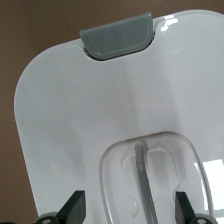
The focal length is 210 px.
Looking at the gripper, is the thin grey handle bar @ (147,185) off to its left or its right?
That's right.
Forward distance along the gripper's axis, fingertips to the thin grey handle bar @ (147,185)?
2.4 centimeters or so.
